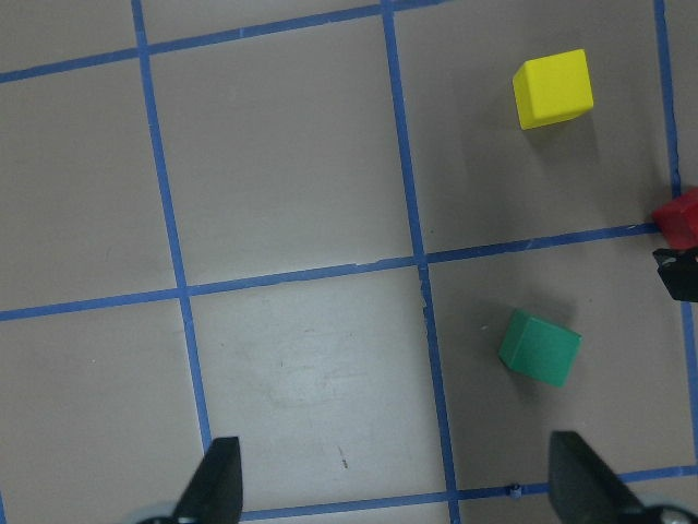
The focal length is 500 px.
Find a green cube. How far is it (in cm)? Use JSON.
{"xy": [539, 349], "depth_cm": 44.3}
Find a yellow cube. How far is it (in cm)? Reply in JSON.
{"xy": [551, 84], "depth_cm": 42.1}
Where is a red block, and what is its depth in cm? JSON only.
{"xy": [677, 217], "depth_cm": 43.0}
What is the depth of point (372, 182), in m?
0.48
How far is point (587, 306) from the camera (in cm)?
47.9
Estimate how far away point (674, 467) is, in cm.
48.5
